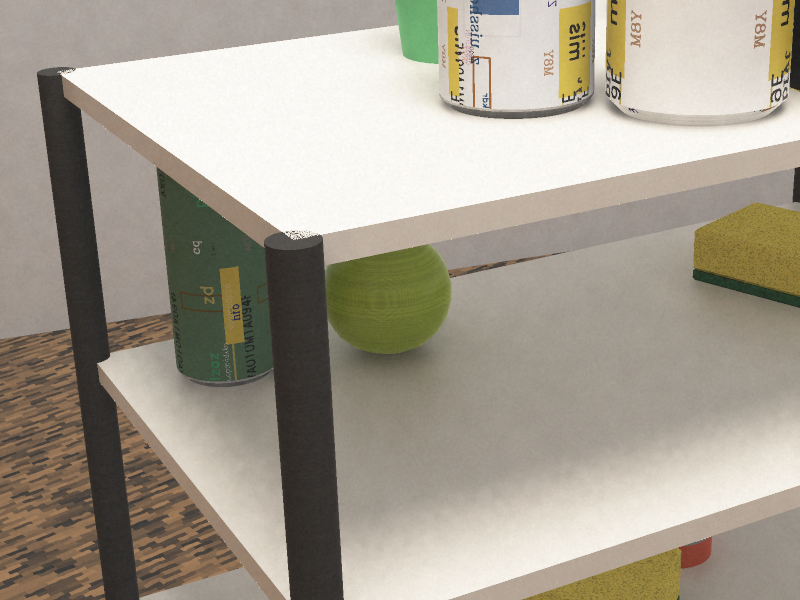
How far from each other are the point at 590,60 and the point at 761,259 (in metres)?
0.248

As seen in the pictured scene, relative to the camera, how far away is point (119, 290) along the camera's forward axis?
4.369 meters

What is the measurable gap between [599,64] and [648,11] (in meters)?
0.121

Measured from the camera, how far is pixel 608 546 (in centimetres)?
57.2

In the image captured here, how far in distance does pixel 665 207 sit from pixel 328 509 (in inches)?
178.13

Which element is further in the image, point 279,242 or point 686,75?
point 686,75

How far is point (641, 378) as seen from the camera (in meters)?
0.716

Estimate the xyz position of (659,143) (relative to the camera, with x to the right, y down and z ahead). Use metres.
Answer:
(0.099, -0.060, 0.551)

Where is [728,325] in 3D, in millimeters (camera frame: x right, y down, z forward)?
(177, 14, 774)

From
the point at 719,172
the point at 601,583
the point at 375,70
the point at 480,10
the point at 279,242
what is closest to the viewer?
the point at 279,242

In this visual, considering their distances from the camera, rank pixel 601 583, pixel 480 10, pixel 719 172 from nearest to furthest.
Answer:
pixel 719 172 < pixel 480 10 < pixel 601 583

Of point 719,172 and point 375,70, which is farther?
point 375,70

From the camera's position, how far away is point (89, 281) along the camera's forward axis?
2.427 ft

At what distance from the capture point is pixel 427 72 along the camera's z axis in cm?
67.7

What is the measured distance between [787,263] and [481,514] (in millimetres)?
283

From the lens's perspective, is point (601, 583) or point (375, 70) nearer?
point (375, 70)

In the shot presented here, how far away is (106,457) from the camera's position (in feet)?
2.547

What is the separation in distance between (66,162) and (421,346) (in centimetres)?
20.6

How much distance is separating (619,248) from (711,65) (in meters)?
0.340

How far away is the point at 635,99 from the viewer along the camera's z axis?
576 mm

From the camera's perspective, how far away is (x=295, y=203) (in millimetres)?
498

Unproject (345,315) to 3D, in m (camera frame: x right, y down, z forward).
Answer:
(-0.028, 0.008, 0.727)

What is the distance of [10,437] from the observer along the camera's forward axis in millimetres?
3695
